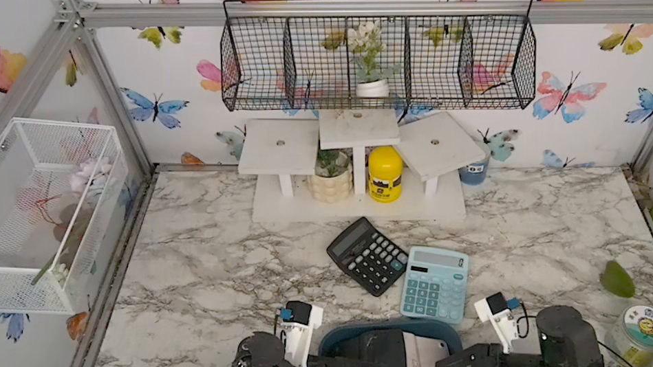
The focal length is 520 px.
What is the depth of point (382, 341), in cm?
84.8
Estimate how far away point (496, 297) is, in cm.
78.0
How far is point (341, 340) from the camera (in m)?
0.900
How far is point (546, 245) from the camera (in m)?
1.097
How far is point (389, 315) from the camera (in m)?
0.987
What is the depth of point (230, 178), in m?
1.219
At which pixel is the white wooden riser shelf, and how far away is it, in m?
(281, 185), 1.140 m
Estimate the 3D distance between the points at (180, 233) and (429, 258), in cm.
53.4
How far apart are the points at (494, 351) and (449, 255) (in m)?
0.339
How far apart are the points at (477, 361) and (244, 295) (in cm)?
49.0
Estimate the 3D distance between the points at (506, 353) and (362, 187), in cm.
52.1
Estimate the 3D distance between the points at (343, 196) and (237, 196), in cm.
25.0
